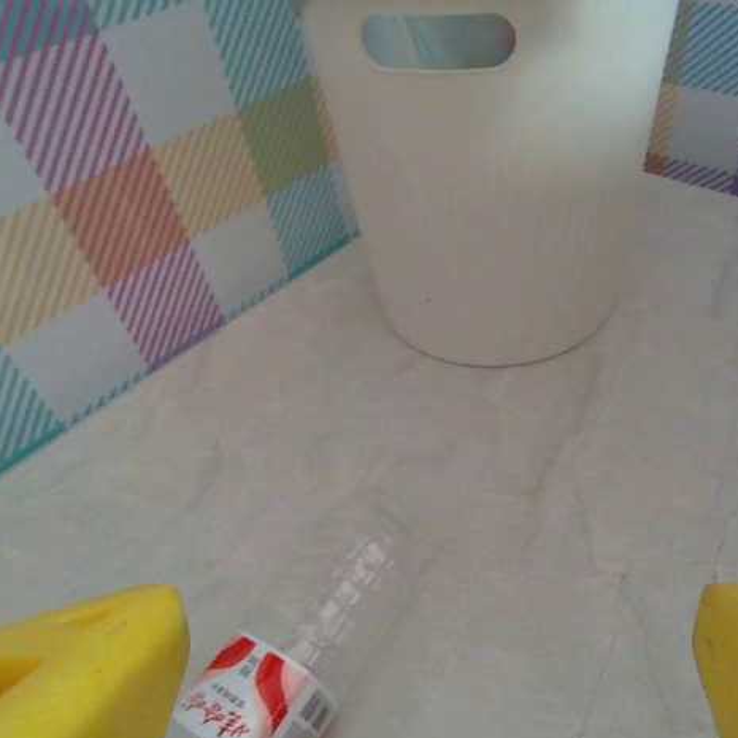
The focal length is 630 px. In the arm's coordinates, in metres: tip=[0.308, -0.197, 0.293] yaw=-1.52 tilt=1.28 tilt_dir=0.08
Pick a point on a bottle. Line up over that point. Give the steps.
Bottle: at (273, 688)
Going straight down, the gripper lands: below the image
Error right in the image ≈ -0.099 m
Error up in the image ≈ 0.074 m
Image right, in the arm's axes = (cos(yaw), sin(yaw)) = (cos(-1.52), sin(-1.52)) = (0.051, -0.999)
Image up, in the arm's axes = (-sin(yaw), cos(yaw)) = (0.999, 0.051)
Move = error right × image right + error up × image up = -0.099 × (0.051, -0.999) + 0.074 × (0.999, 0.051) = (0.069, 0.103) m
Target = tip + move = (0.308, -0.197) + (0.069, 0.103) = (0.377, -0.094) m
Distance to move = √(0.069² + 0.103²) = 0.124 m
Lined up before the move (within 0.02 m)? 0.124 ≥ 0.02, so no
